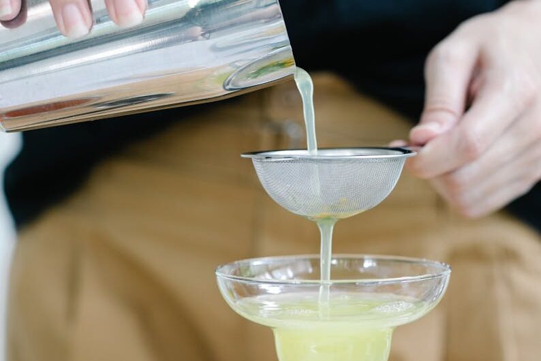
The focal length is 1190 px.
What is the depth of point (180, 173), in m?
0.753
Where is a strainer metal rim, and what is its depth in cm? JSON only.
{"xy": [322, 156], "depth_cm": 55.3}
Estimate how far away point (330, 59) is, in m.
0.704
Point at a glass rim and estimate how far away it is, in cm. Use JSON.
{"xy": [335, 282], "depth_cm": 50.0}
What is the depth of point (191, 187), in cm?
75.3
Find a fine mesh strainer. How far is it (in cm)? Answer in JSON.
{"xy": [329, 179], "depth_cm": 55.6}
